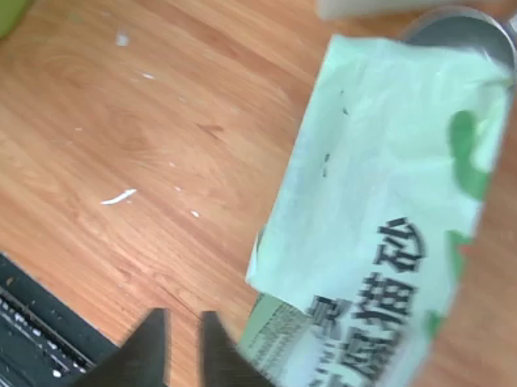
Does moving the grey metal scoop @ (471, 32) to the image centre require increasing its x-coordinate?
Answer: No.
In standard image coordinates, is the x value of the grey metal scoop @ (471, 32) less than half the image width?
Answer: No.
If the green bag @ (380, 195) were slid straight up to the top edge of the photo, would it still be in the left half?
Answer: No.
